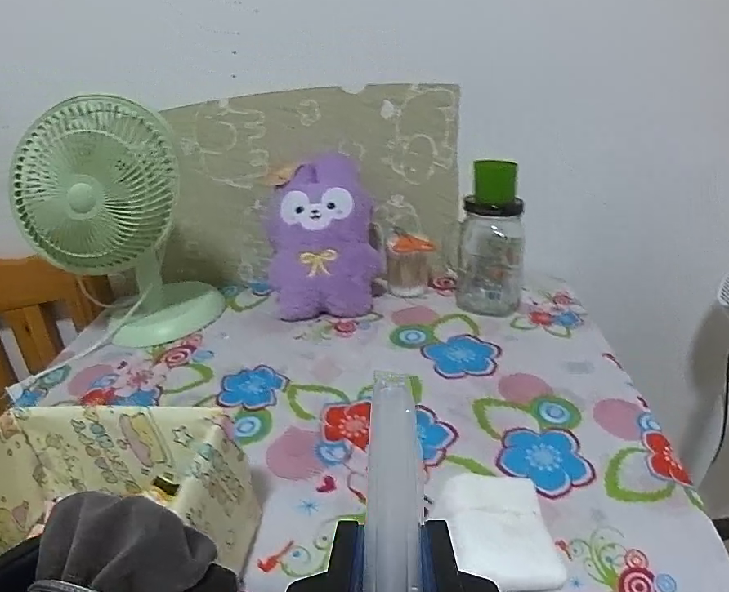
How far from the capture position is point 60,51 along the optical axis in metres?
0.62

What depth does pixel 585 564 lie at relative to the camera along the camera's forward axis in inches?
10.69

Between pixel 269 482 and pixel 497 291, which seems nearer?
pixel 269 482

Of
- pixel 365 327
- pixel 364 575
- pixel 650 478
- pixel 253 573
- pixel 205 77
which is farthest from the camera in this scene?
pixel 205 77

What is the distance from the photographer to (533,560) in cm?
25.9

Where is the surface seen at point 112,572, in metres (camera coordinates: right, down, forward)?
(-0.062, 0.062, 0.096)

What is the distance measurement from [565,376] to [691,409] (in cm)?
55.6

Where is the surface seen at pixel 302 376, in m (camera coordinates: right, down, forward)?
(-0.063, 0.082, 0.510)

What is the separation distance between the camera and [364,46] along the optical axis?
24.96 inches

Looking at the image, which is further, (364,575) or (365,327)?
(365,327)

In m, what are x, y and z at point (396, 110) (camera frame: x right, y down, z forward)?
(0.041, -0.261, 0.668)

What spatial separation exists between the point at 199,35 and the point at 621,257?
0.71m

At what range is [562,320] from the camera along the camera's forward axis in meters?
0.60

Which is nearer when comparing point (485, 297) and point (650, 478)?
point (650, 478)

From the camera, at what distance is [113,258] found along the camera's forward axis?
0.54 m

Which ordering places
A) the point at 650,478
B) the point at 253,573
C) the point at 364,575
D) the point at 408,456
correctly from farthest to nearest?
the point at 650,478, the point at 253,573, the point at 408,456, the point at 364,575

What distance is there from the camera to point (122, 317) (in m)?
0.65

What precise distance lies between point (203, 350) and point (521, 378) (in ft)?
1.19

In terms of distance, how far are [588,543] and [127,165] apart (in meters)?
0.56

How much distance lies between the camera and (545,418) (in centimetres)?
42.0

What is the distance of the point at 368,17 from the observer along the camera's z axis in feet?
2.02

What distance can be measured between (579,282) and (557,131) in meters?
0.24

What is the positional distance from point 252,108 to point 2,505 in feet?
1.91
